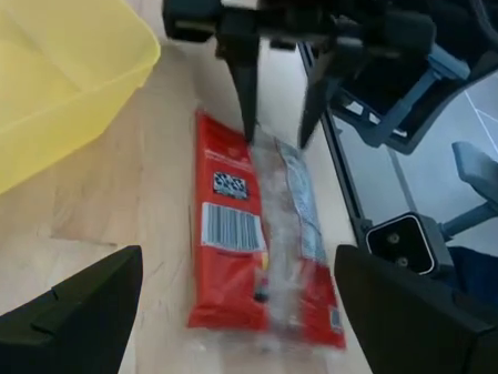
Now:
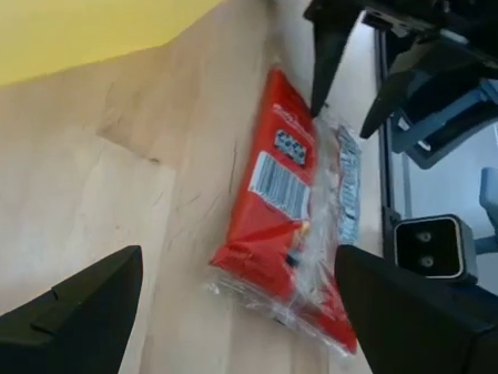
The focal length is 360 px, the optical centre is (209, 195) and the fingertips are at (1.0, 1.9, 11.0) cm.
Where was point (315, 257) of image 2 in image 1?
[284, 283]
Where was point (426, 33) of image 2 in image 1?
[325, 44]
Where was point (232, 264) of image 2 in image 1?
[207, 321]
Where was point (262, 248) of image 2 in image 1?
[229, 296]
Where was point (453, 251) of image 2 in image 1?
[422, 247]
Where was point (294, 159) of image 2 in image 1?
[236, 196]
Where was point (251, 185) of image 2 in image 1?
[203, 240]
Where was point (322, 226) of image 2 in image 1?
[283, 251]
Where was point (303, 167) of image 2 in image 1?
[247, 199]
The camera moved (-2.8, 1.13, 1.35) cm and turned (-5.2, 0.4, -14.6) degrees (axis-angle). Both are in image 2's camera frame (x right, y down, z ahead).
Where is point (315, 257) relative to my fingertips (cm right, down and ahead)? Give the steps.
Match in image 1: (284, 283)
Lens distortion: small
With the camera's turn undone = (284, 283) rotated by (5.2, -0.4, 14.6) degrees = (260, 265)
Shift in x = 260 - 315 = -55 px
Pixels from centre = 260 - 209 = 51 px
Depth = (focal length * move right - pixels from centre * move ahead) / shift = (360 * (-2.8) - 51 * 1.35) / (-55) = (-1008 - 68.85) / (-55) = -1076.85 / (-55) = 19.6 cm
Right of the camera = (x - centre x) * depth / focal length = (315 - 209) * 19.6 / 360 = 5.8 cm
Down from the camera = (y - centre y) * depth / focal length = (257 - 195) * 19.6 / 360 = 3.4 cm
From the fingertips = (right, down, depth) - fingertips = (5.8, 3.4, 19.6) - (1.0, 1.9, 11.0) = (4.8, 1.5, 8.6) cm
Between the fingers? no
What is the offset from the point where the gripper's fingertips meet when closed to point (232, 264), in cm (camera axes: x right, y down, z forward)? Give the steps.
Match in image 1: (207, 321)
Lens distortion: small
With the camera's turn undone = (207, 321) rotated by (5.2, -0.4, 14.6) degrees = (178, 281)
Shift in x = 178 - 232 = -54 px
Pixels from centre = 178 - 209 = -31 px
Depth = (focal length * move right - pixels from centre * move ahead) / shift = (360 * (-2.8) - (-31) * 1.35) / (-54) = (-1008 - (-41.85)) / (-54) = -966.15 / (-54) = 17.9 cm
Right of the camera = (x - centre x) * depth / focal length = (232 - 209) * 17.9 / 360 = 1.1 cm
Down from the camera = (y - centre y) * depth / focal length = (264 - 195) * 17.9 / 360 = 3.4 cm
From the fingertips = (right, down, depth) - fingertips = (1.1, 3.4, 17.9) - (1.0, 1.9, 11.0) = (0.1, 1.5, 6.9) cm
Between the fingers? no
